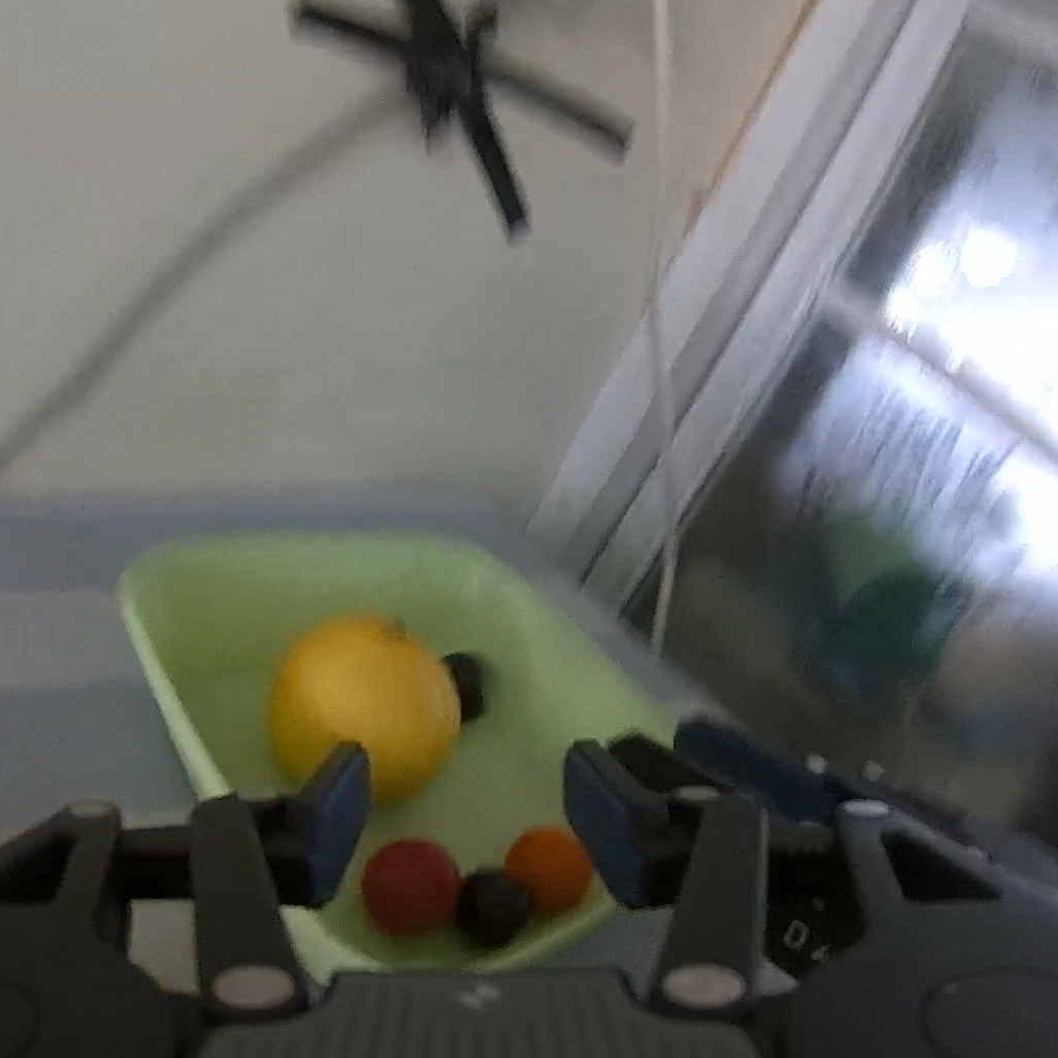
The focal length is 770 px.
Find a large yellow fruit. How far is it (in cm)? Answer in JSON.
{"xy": [355, 680], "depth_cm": 22.6}
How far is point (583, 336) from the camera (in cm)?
50.0
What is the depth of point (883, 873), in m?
0.07
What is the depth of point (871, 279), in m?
0.45
